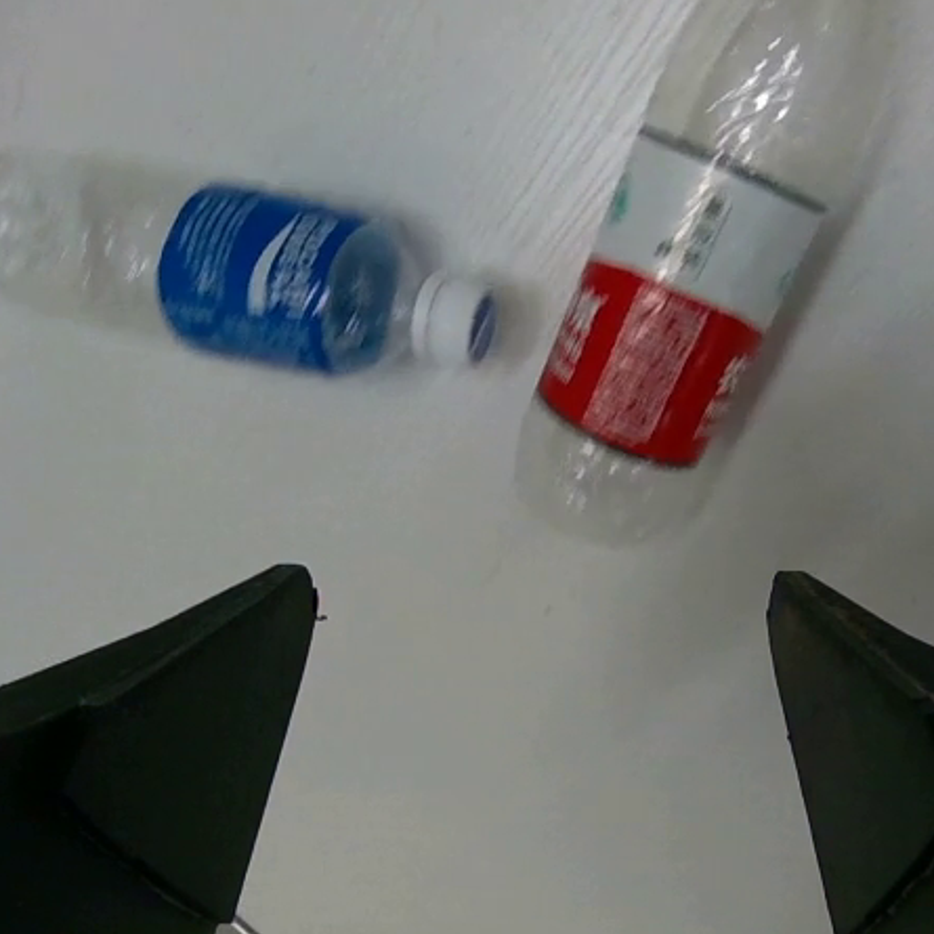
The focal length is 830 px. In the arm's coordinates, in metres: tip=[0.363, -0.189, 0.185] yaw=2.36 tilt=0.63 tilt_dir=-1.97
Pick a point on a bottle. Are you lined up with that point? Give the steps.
Bottle: pixel (741, 229)
Where the gripper would land if it went straight down: (652, 440)
Error right in the image ≈ 0.025 m
Error up in the image ≈ 0.063 m
Image right, in the arm's axes = (cos(yaw), sin(yaw)) = (cos(2.36), sin(2.36)) = (-0.710, 0.704)
Image up, in the arm's axes = (-sin(yaw), cos(yaw)) = (-0.704, -0.710)
Move = error right × image right + error up × image up = 0.025 × (-0.710, 0.704) + 0.063 × (-0.704, -0.710) = (-0.062, -0.027) m
New position = tip + move = (0.363, -0.189) + (-0.062, -0.027) = (0.301, -0.216) m
Distance to move = √((-0.062)² + (-0.027)²) = 0.068 m
Lined up (within 0.02 m)? 0.068 ≥ 0.02, so no
